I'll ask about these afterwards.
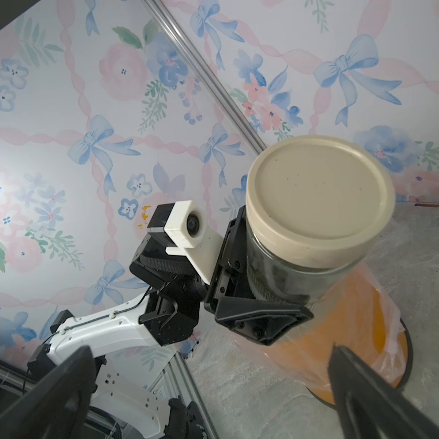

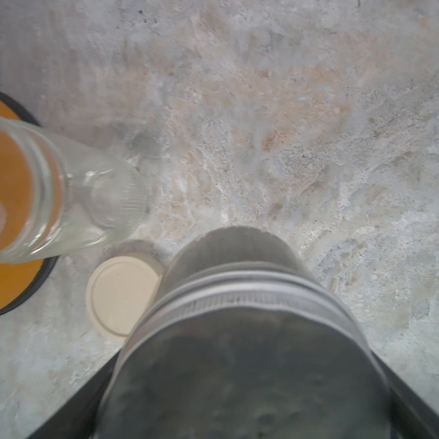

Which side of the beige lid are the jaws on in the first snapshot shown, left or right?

Left.

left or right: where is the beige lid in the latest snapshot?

Left.

